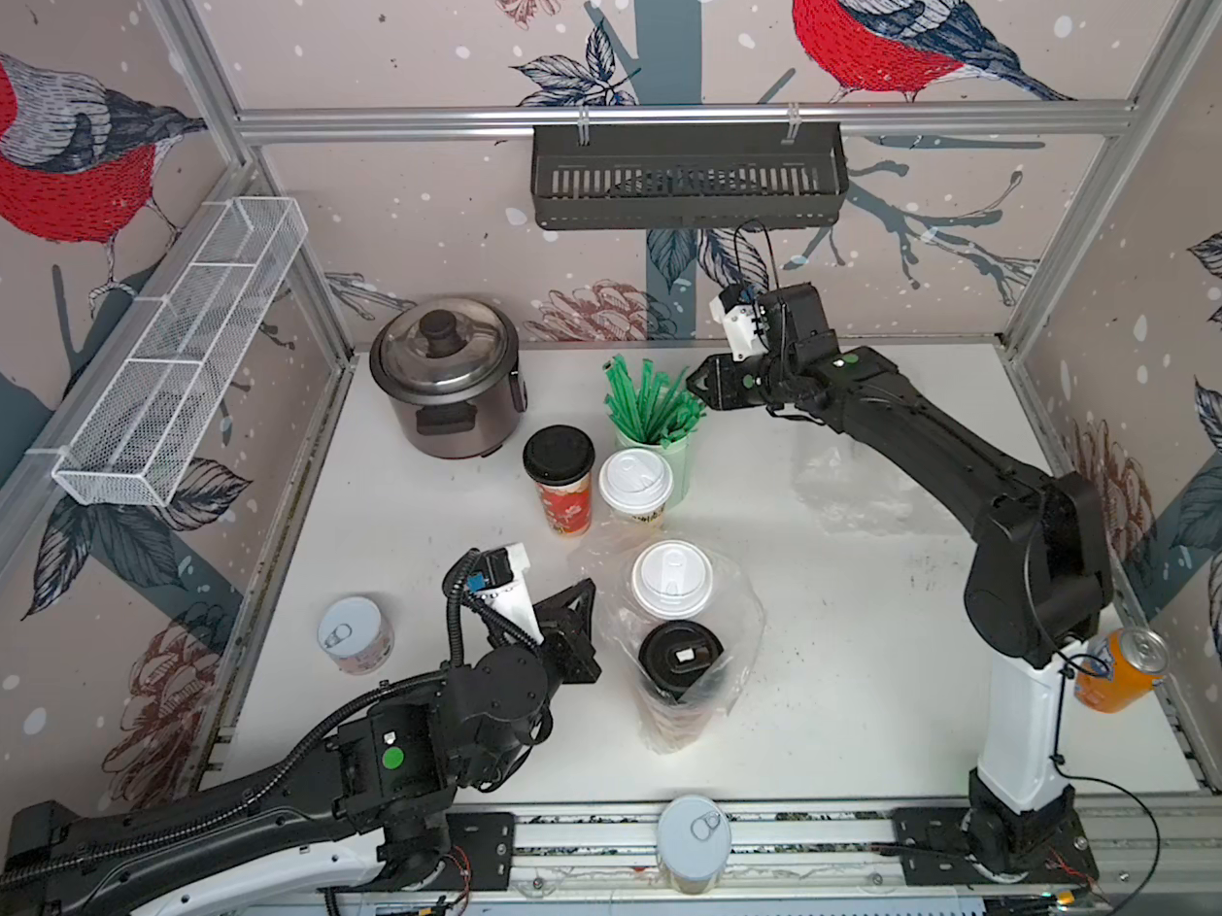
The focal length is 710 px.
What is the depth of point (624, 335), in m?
1.274
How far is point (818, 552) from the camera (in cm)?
97.3
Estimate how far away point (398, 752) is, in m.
0.536
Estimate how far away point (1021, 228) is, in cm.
109.6
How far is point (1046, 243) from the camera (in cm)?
112.4
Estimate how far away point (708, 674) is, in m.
0.681
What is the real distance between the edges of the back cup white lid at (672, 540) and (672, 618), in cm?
8.3
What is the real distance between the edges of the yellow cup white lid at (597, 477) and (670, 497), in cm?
8.9
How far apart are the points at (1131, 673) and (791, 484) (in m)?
0.450
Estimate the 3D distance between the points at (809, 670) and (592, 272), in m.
0.697
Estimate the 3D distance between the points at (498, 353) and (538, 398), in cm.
19.7
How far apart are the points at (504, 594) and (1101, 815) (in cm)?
70.7
